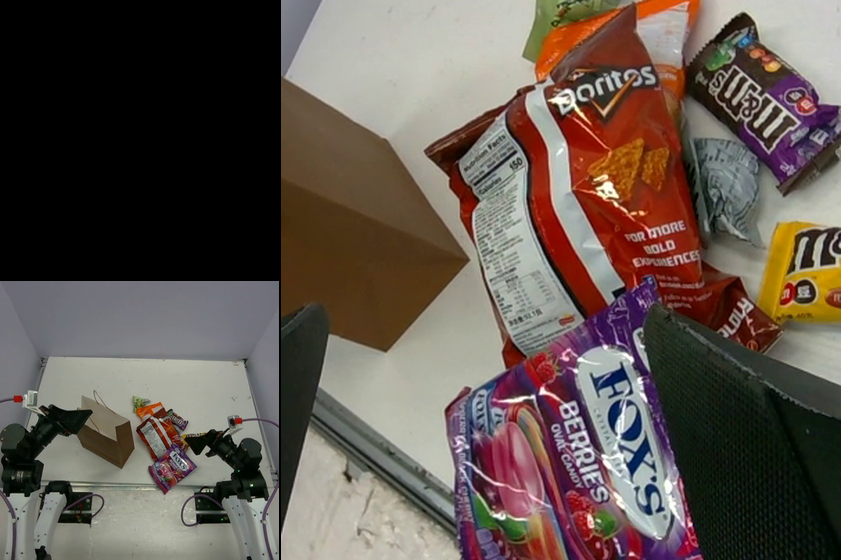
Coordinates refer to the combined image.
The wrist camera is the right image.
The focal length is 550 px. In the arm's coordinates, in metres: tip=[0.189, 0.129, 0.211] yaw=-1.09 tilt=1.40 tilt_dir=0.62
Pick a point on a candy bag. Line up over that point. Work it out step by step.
Candy bag: pixel (588, 450)
Going straight down, the gripper lands at: (722, 405)
Gap right in the image ≈ -0.064 m
Gap up in the image ≈ -0.021 m
Image right, in the arm's axes = (cos(yaw), sin(yaw)) = (cos(-1.09), sin(-1.09)) = (0.462, -0.887)
Image up, in the arm's axes = (-sin(yaw), cos(yaw)) = (0.887, 0.462)
Move = gap right · image right + gap up · image up = -0.064 · (0.462, -0.887) + (-0.021) · (0.887, 0.462) = (-0.048, 0.047) m
Target = tip + move = (0.189, 0.129) + (-0.048, 0.047) = (0.141, 0.176) m
Distance to move = √((-0.048)² + 0.047²) = 0.067 m
Already lined up (within 0.02 m)? 0.067 ≥ 0.02, so no
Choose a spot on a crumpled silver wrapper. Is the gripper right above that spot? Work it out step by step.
Crumpled silver wrapper: pixel (722, 185)
Going straight down, the gripper lands at: (722, 405)
Gap right in the image ≈ 0.032 m
Gap up in the image ≈ 0.112 m
Image right, in the arm's axes = (cos(yaw), sin(yaw)) = (cos(-1.09), sin(-1.09)) = (0.462, -0.887)
Image up, in the arm's axes = (-sin(yaw), cos(yaw)) = (0.887, 0.462)
Move = gap right · image right + gap up · image up = 0.032 · (0.462, -0.887) + 0.112 · (0.887, 0.462) = (0.114, 0.023) m
Target = tip + move = (0.189, 0.129) + (0.114, 0.023) = (0.303, 0.152) m
Distance to move = √(0.114² + 0.023²) = 0.116 m
Lined up (within 0.02 m)? 0.116 ≥ 0.02, so no
